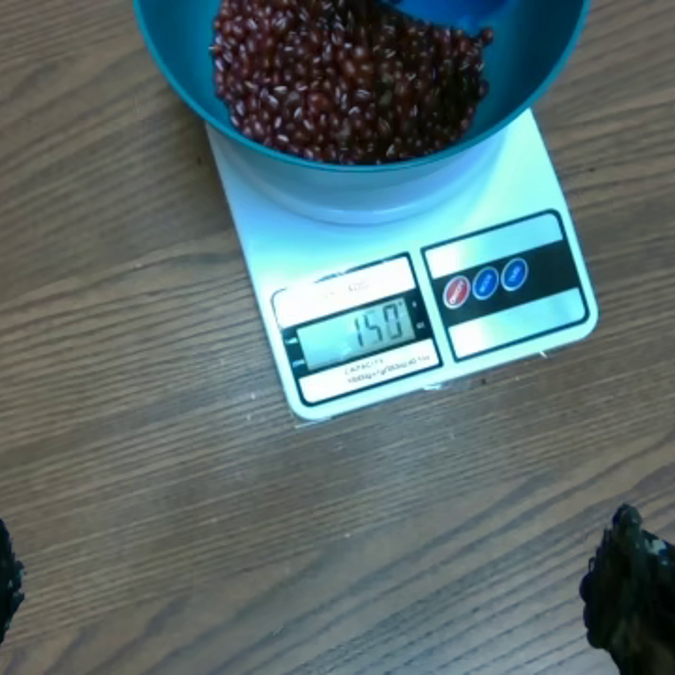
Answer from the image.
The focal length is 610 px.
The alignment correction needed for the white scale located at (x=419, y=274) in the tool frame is 49mm right and 26mm down.
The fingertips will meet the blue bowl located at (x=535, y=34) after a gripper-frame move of 89mm right, 75mm up and 202mm forward.
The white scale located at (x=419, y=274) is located 206mm from the end effector's fingertips.
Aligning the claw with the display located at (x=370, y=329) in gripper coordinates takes 26mm right and 48mm down.
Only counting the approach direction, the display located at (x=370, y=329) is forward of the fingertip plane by 186mm.
